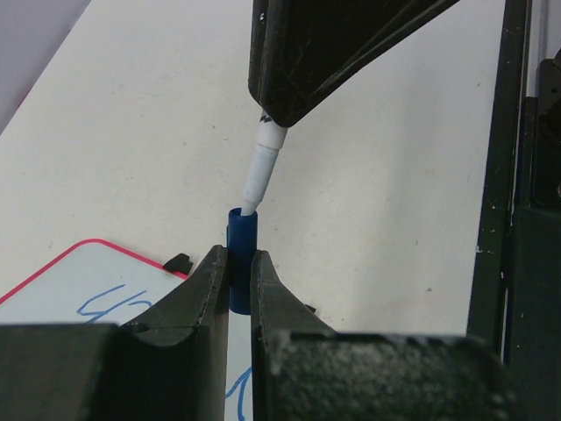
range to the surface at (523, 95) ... 469 mm
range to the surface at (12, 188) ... 530 mm
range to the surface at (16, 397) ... 29 mm
